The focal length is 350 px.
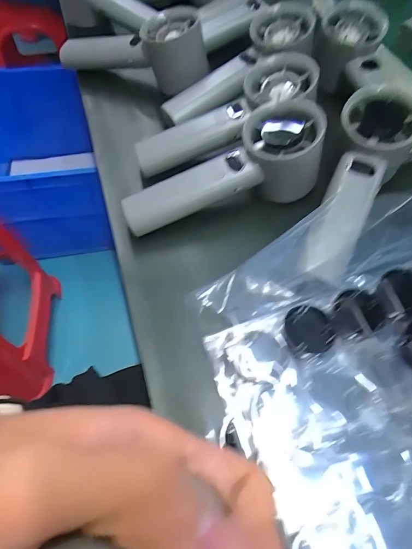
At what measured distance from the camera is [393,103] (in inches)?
10.12

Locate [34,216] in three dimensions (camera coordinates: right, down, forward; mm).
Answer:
(-466, -158, 946)

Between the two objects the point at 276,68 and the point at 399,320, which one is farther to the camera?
the point at 276,68

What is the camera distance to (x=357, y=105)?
0.871 ft

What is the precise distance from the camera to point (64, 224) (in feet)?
3.230

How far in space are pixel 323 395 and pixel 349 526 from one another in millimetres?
60

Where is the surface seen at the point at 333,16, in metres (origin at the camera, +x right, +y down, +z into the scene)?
(0.121, -0.246, 0.332)

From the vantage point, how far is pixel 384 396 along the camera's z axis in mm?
192

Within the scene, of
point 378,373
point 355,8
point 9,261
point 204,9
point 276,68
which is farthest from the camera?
point 9,261

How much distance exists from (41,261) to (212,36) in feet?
2.996

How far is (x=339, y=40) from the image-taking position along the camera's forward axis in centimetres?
33.1

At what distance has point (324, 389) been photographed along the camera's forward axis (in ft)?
0.636

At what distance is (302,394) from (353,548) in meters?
0.070

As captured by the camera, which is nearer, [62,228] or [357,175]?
[357,175]

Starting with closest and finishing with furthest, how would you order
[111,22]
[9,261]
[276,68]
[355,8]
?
1. [276,68]
2. [355,8]
3. [111,22]
4. [9,261]

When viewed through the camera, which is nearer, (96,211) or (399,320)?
(399,320)

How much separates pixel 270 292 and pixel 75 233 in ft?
3.015

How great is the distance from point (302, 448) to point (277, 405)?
0.024 meters

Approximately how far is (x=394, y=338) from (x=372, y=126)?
0.525 feet

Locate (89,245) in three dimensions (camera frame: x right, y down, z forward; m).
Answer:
(-0.358, -0.090, 1.074)

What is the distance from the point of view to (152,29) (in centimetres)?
33.7

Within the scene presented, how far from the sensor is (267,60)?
0.291m

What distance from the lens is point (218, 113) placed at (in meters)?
0.294
